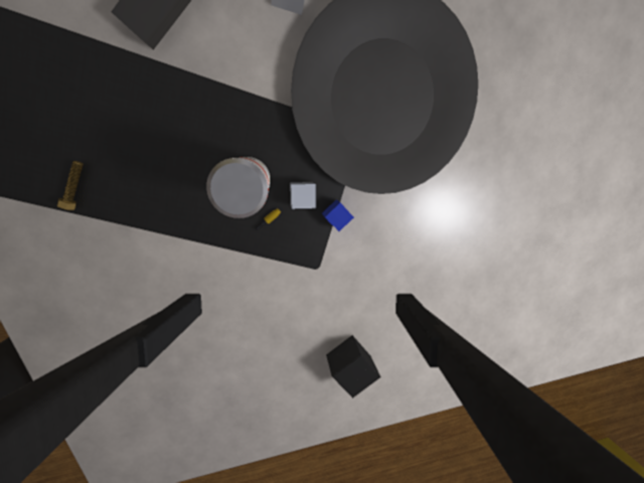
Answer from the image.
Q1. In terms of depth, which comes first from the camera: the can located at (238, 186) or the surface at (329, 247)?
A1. The can located at (238, 186).

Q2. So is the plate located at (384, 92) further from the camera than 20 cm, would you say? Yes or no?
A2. Yes.

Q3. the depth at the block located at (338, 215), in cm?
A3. 40.0 cm.

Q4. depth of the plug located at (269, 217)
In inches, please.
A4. 16.0 in.

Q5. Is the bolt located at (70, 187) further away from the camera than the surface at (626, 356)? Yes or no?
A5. No.

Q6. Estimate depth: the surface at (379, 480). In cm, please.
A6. 161.0 cm.

